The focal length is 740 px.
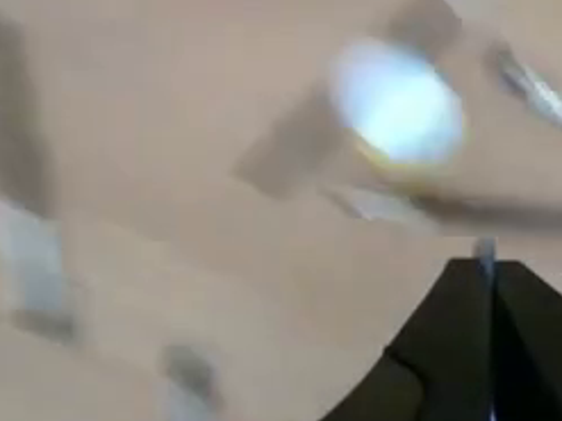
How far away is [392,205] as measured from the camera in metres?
0.287

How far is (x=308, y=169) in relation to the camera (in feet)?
0.961

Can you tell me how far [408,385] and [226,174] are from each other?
0.772ft

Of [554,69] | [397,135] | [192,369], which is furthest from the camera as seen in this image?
[192,369]

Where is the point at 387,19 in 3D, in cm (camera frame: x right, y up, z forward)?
(4.3, 7.6, 28.7)

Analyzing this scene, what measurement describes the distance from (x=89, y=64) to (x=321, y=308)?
133mm

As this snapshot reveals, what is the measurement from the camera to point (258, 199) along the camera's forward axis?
297 mm

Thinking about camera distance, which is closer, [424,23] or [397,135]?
[397,135]

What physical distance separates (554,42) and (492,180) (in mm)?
60

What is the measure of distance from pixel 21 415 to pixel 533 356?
0.277 metres

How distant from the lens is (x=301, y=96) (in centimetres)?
29.4

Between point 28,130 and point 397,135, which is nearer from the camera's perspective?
point 397,135

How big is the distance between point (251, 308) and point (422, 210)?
76 mm

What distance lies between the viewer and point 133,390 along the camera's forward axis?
0.305m

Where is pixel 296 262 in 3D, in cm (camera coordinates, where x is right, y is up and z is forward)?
(0.8, -2.0, 29.4)

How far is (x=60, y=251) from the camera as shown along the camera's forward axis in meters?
0.311

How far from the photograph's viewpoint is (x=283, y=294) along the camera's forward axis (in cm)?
29.5

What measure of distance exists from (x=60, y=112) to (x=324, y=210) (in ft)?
0.367

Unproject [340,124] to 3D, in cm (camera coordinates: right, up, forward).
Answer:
(2.4, 3.4, 29.0)

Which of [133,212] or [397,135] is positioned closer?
[397,135]

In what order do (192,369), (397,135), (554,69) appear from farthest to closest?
(192,369)
(554,69)
(397,135)

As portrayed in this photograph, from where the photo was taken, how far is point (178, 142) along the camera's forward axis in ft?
0.993

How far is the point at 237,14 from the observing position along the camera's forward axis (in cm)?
29.9
